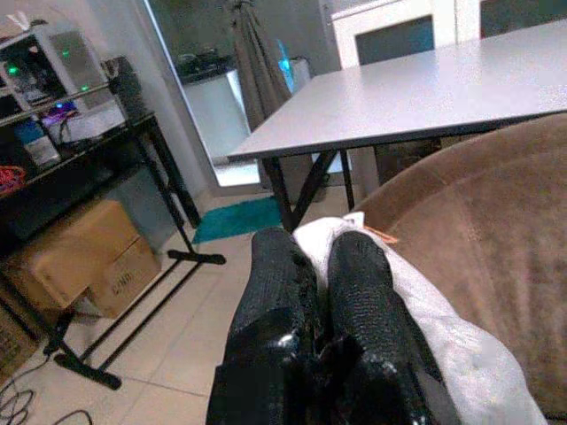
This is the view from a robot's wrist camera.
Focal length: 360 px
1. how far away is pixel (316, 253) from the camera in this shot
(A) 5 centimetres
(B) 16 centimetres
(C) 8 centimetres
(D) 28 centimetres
(C)
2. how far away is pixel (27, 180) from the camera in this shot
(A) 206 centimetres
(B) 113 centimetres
(B)
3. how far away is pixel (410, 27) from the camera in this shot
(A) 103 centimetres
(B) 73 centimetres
(A)
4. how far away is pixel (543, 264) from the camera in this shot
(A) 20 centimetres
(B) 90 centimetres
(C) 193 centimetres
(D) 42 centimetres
(D)
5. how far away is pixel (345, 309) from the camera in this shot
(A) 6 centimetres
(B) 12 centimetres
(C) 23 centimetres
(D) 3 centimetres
(A)
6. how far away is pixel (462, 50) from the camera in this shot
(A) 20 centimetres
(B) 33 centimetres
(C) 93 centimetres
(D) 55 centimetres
(C)
